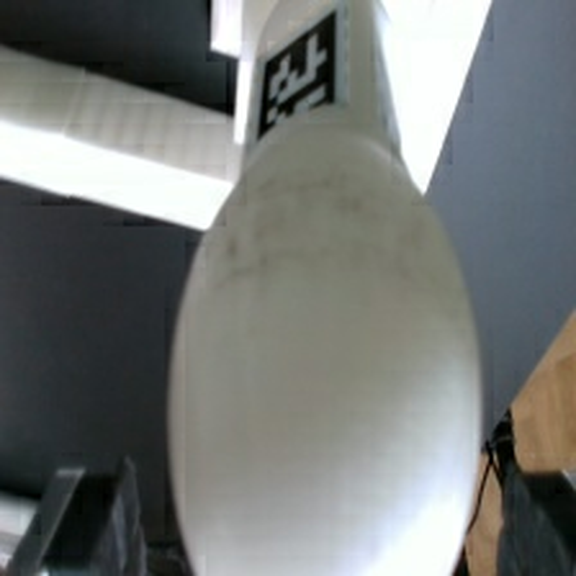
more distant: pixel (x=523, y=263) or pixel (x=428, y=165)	pixel (x=523, y=263)
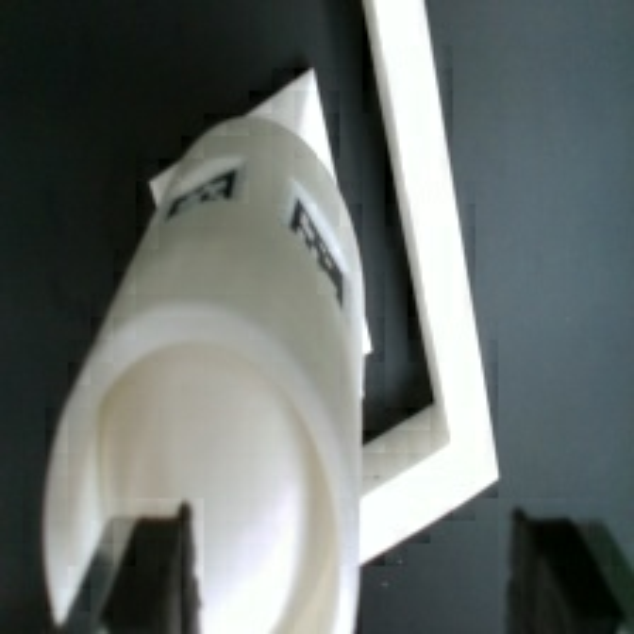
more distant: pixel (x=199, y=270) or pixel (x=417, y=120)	pixel (x=417, y=120)
